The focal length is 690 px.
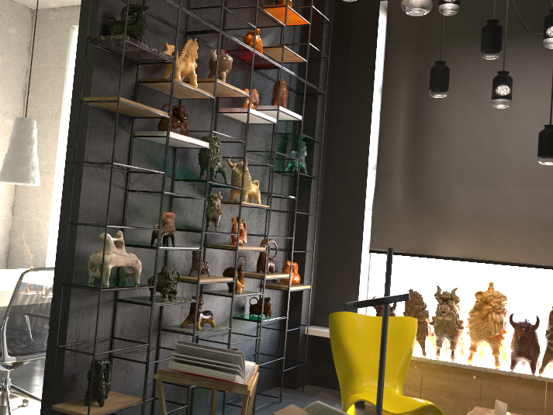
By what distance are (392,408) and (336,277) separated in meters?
2.16

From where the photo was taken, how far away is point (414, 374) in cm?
557

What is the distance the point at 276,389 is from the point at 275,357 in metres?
0.28

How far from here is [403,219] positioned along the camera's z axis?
6.30 metres

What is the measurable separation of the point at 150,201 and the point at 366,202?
2656mm

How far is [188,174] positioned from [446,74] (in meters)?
1.86

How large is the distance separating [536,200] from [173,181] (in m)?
3.13

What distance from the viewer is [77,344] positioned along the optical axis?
3.85 meters

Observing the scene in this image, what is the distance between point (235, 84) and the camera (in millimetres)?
5335

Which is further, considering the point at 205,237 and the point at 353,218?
the point at 353,218

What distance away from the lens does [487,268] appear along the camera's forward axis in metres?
6.25

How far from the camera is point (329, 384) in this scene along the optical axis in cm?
650

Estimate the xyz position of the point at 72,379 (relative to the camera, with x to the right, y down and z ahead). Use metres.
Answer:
(-1.14, 0.97, 3.84)

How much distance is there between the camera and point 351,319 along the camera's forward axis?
5005 millimetres

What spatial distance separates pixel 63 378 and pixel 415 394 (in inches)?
116

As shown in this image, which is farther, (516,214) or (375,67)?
(375,67)

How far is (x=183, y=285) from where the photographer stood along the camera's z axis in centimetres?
483

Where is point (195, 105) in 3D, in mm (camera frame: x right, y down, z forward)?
(-577, -725, 4822)

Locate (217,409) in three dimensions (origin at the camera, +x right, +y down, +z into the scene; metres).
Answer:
(-0.46, 1.57, 5.39)

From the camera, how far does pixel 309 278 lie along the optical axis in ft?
21.2

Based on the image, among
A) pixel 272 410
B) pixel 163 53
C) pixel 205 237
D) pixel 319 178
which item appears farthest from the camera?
pixel 319 178

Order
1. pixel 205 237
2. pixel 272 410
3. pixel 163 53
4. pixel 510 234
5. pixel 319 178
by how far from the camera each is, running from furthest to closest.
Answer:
pixel 319 178, pixel 510 234, pixel 272 410, pixel 205 237, pixel 163 53

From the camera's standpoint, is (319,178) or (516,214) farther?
(319,178)
